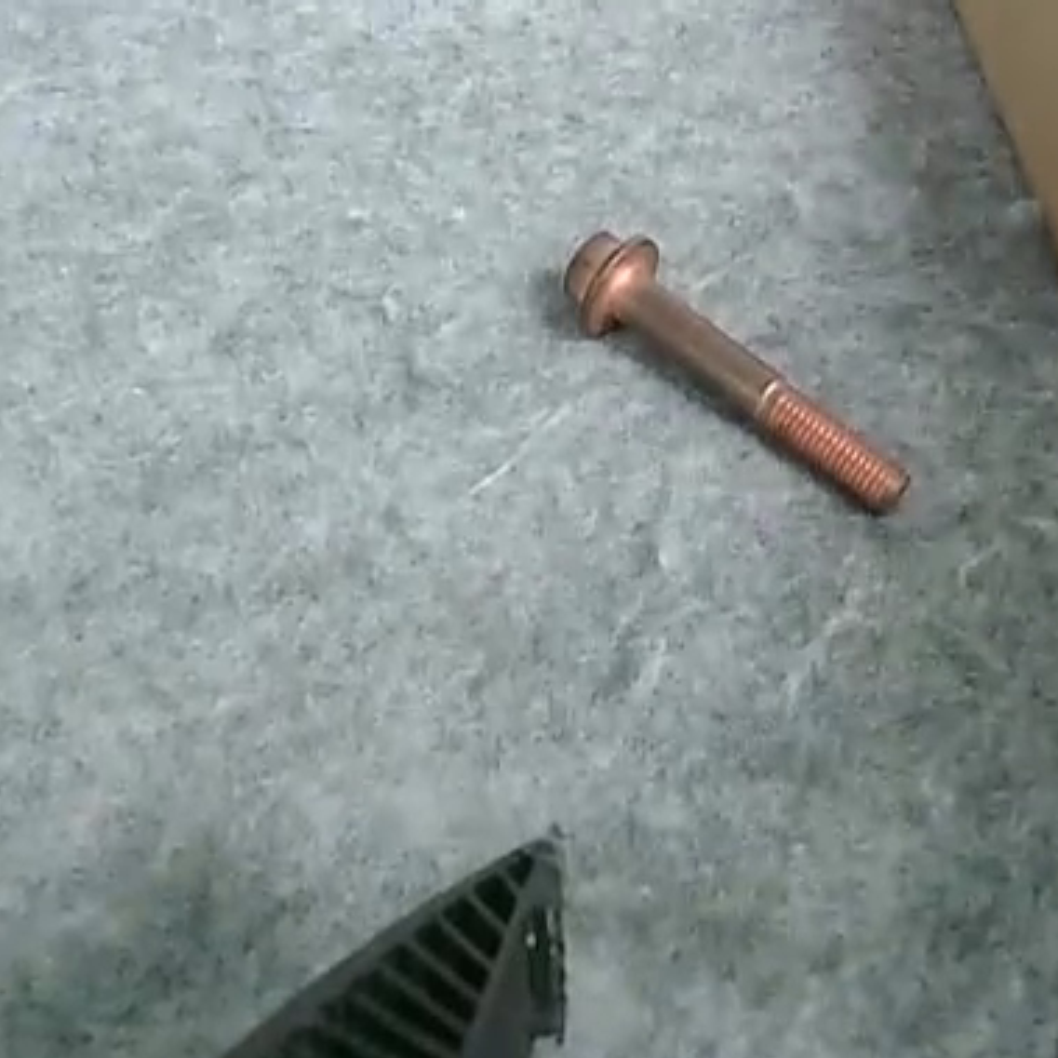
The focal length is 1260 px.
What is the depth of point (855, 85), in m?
0.287
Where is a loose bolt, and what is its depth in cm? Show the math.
Location: (732, 367)
Endpoints: (577, 249), (863, 506)
Span in pixels = sqrt((863 - 577)**2 + (506 - 249)**2) = 385 px
True span ~ 7.4 cm
Depth = focal length * true span / span in pixels = 1260 * 7.4 / 385 = 24.2 cm
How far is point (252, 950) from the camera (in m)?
0.184
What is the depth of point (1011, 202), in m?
0.267
